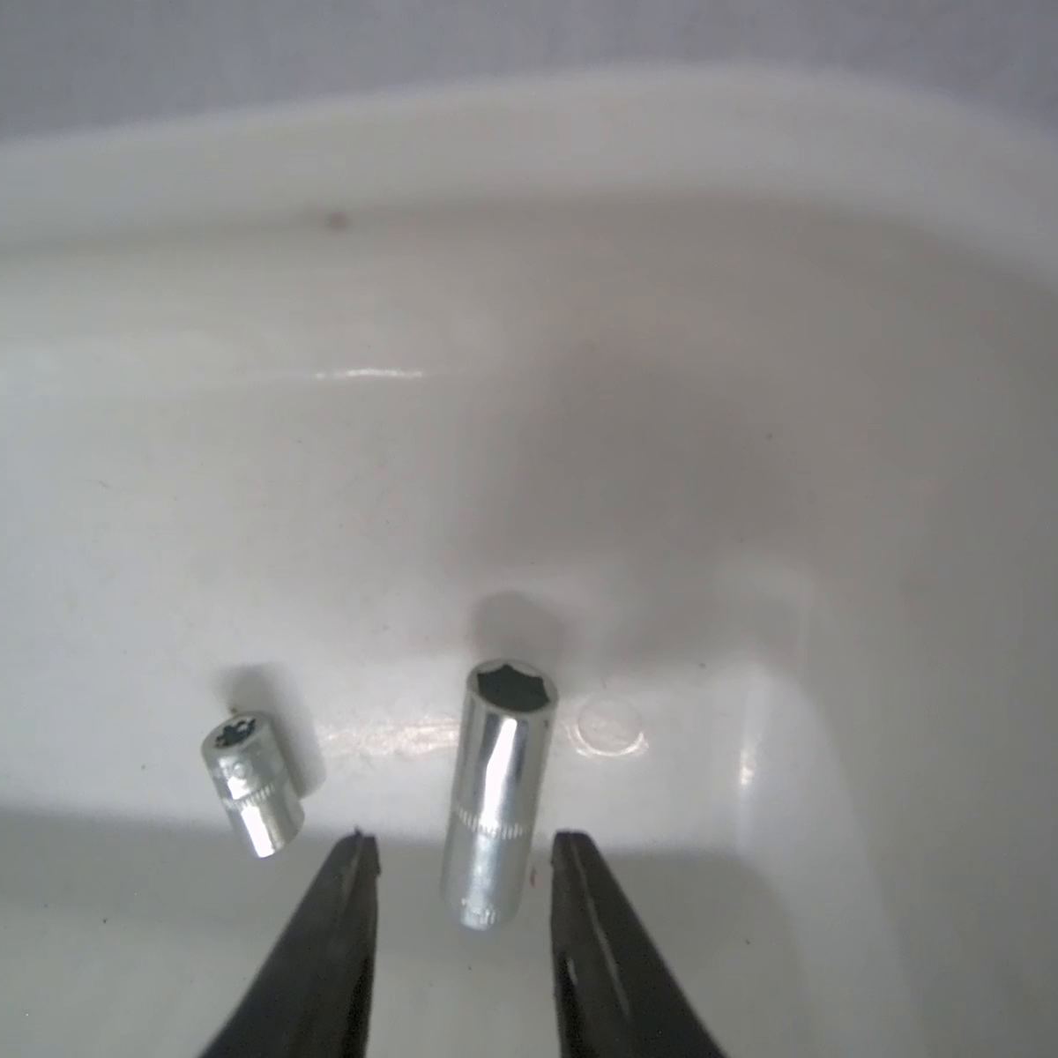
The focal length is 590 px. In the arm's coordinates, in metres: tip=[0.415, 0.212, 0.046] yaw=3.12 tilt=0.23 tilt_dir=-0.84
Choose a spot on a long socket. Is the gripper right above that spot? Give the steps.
Long socket: pixel (494, 799)
Going straight down, the gripper lands at: (481, 807)
Error right in the picture ≈ 0.002 m
Error up in the picture ≈ 0.002 m
Picture right, in the arm's axes = (cos(yaw), sin(yaw)) = (cos(3.12), sin(3.12)) = (-1.000, 0.022)
Picture up, in the arm's axes = (-sin(yaw), cos(yaw)) = (-0.022, -1.000)
Move = error right × picture right + error up × picture up = 0.002 × (-1.000, 0.022) + 0.002 × (-0.022, -1.000) = (-0.002, -0.002) m
Goal = tip + move = (0.415, 0.212) + (-0.002, -0.002) = (0.413, 0.210) m
Length of the move = √((-0.002)² + (-0.002)²) = 0.003 m
Lined up (within 0.02 m)? 0.003 < 0.02, so yes
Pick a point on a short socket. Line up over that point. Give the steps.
Short socket: pixel (251, 787)
Going straight down, the gripper lands at: (481, 807)
Error right in the picture ≈ -0.050 m
Error up in the picture ≈ -0.010 m (measured in the arm's xy plane; from this camera angle, the point appears above the landing spot)
Picture right, in the arm's axes = (cos(yaw), sin(yaw)) = (cos(3.12), sin(3.12)) = (-1.000, 0.022)
Picture up, in the arm's axes = (-sin(yaw), cos(yaw)) = (-0.022, -1.000)
Move = error right × picture right + error up × picture up = -0.050 × (-1.000, 0.022) + (-0.010) × (-0.022, -1.000) = (0.050, 0.009) m
Goal = tip + move = (0.415, 0.212) + (0.050, 0.009) = (0.465, 0.221) m
Length of the move = √(0.050² + 0.009²) = 0.051 m
Lined up already (within 0.02 m)? 0.051 ≥ 0.02, so no
